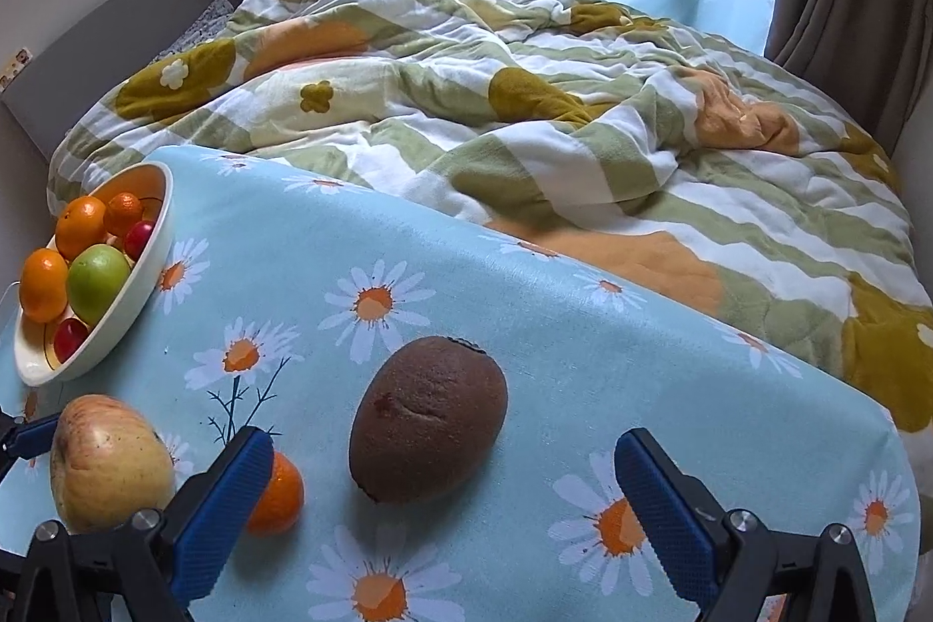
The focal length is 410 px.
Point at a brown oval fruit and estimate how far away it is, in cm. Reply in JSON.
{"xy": [430, 416], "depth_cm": 12.9}
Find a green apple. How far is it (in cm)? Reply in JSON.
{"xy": [100, 269], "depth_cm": 18.5}
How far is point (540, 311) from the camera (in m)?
0.18
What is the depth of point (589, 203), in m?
0.41
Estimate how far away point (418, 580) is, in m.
0.13
